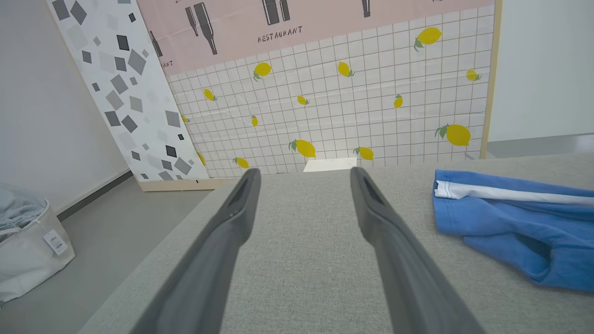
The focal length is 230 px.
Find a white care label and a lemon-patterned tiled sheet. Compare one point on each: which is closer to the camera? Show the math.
White care label: at (52, 238), depth ≈ 93.2 cm
Lemon-patterned tiled sheet: at (370, 94), depth ≈ 83.8 cm
Depths: 83.8 < 93.2
Closer: lemon-patterned tiled sheet
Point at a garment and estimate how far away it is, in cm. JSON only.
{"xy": [483, 215], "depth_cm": 23.3}
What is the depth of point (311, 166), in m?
0.98
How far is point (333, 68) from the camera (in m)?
0.83
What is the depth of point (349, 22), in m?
0.75
